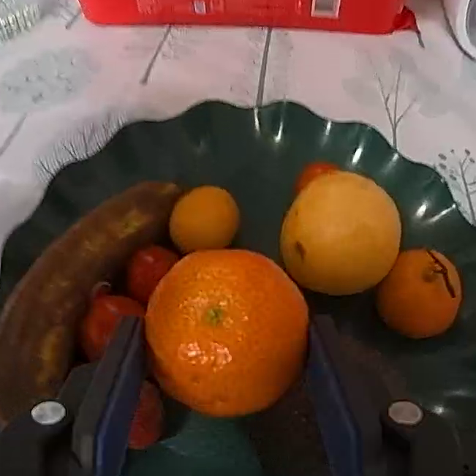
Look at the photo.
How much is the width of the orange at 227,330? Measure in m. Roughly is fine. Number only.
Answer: 0.04
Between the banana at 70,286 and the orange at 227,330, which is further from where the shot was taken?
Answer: banana
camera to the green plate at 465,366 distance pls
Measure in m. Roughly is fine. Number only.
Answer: 0.17
